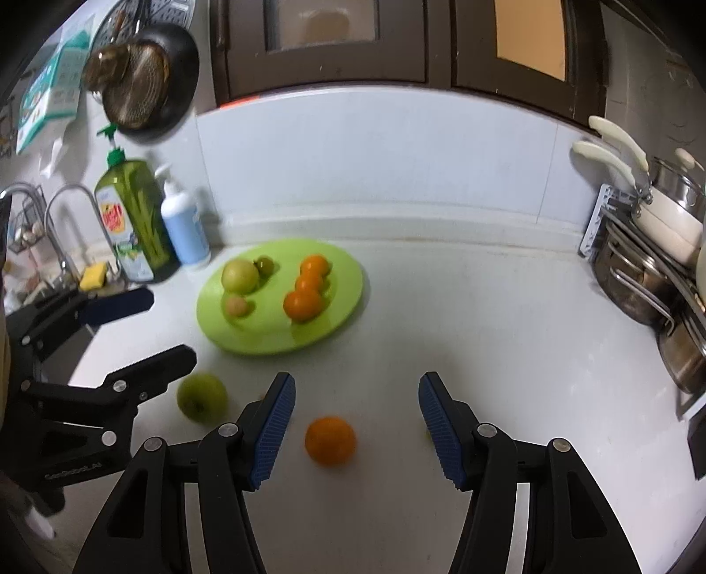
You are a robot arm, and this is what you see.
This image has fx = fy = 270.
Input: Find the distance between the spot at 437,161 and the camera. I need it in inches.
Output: roughly 14.3 in
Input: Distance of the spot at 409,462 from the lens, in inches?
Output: roughly 7.7 in
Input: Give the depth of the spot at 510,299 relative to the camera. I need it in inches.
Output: roughly 13.2 in
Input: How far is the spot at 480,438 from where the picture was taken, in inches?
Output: roughly 2.7 in
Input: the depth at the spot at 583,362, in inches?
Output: roughly 9.7 in
